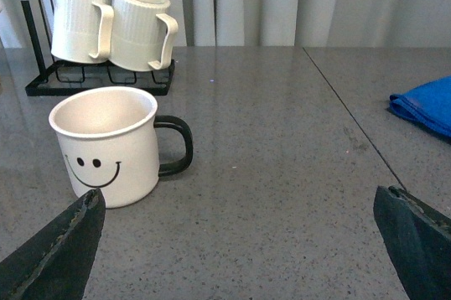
How far does the camera sit from the cup near (104, 125)? Answer: 13.7 inches.
Quick check: width of the cup near (104, 125)? Answer: 4.4 inches.
What's the range from the camera to the blue cloth? Answer: 17.0 inches.
